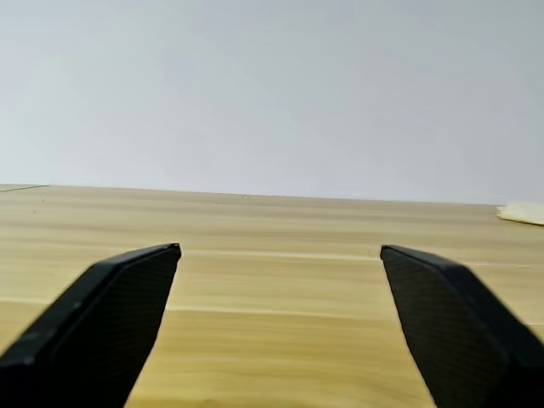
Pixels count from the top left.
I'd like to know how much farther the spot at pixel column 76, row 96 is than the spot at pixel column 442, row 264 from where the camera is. Around 445 mm.
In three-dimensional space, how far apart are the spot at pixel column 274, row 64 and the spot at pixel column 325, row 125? Around 154 mm.
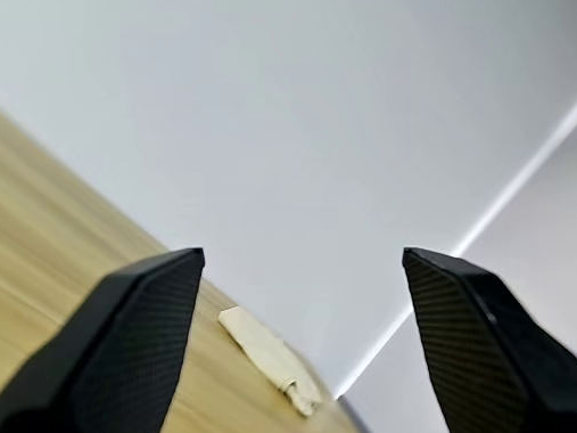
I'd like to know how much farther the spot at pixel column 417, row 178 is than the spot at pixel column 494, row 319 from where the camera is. Around 770 mm.
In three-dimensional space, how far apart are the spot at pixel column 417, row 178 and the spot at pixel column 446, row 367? Around 811 mm.
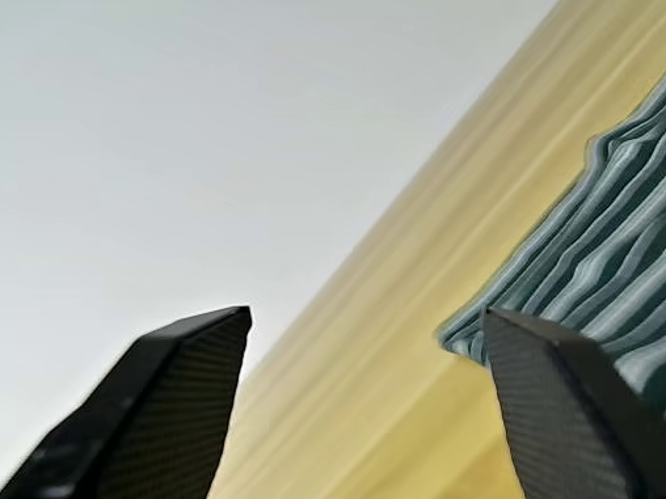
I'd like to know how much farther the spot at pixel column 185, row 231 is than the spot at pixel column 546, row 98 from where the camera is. Around 210 mm.
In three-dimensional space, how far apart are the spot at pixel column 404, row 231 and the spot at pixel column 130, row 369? Around 487 mm.
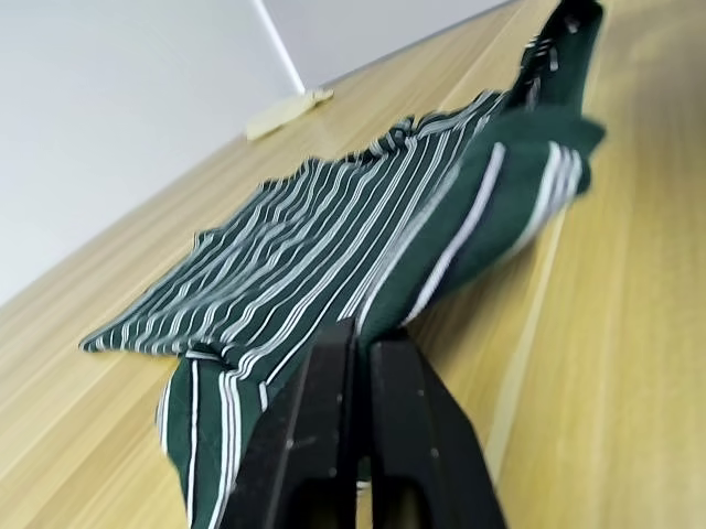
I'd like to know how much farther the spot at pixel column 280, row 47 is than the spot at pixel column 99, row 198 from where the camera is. Around 264 mm.
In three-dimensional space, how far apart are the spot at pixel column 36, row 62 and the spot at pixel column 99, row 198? Around 247 mm.
